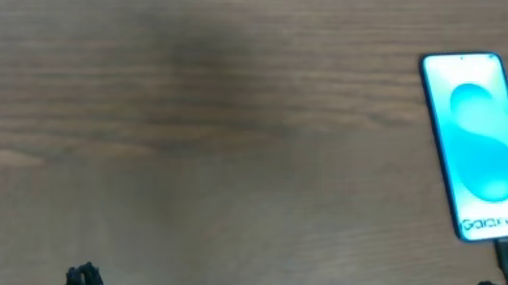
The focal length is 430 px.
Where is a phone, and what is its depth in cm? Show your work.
Location: (485, 164)
Edges: (459, 52), (503, 237)
Apparent size = √((503 − 459)² + (237 − 52)²) = 190 px
Actual size ≈ 15.7 cm
Depth = focal length × actual size ÷ apparent size = 430 × 15.7 ÷ 190 = 35.5 cm
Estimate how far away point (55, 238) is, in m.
0.279
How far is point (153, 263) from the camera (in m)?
0.285
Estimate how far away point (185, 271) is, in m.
0.287
